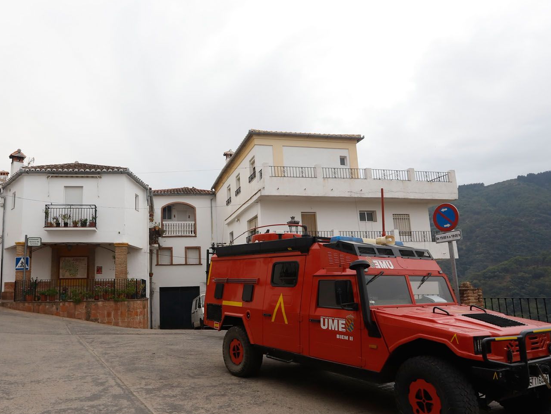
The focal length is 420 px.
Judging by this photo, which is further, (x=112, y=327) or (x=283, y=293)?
(x=112, y=327)

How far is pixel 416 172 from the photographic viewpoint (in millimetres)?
21179

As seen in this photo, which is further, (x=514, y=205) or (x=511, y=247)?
(x=514, y=205)

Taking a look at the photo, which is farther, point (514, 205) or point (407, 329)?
point (514, 205)

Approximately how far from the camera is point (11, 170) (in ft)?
68.8

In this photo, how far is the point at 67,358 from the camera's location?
7509 millimetres

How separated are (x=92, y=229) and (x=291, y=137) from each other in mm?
10721

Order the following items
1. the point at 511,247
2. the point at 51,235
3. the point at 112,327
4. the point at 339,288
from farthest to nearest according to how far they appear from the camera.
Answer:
the point at 511,247
the point at 51,235
the point at 112,327
the point at 339,288

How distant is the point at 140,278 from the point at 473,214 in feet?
100

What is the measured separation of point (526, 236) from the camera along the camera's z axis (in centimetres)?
3397

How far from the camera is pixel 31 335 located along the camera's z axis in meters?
10.6

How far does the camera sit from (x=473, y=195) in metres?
47.3

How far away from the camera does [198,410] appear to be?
4736 mm

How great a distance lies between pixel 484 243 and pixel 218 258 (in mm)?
30850

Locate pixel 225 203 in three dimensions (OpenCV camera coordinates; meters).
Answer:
(-3.13, -0.21, 25.43)

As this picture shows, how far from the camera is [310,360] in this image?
5.57 metres

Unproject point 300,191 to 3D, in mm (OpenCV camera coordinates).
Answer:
(1002, -667, 19106)

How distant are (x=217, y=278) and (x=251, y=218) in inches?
511

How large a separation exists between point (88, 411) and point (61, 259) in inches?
737

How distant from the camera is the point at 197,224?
1024 inches

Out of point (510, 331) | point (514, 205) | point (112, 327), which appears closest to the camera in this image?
point (510, 331)

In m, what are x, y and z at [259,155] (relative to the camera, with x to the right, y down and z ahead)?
(-0.87, -2.50, 20.78)

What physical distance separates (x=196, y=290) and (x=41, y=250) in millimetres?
9114
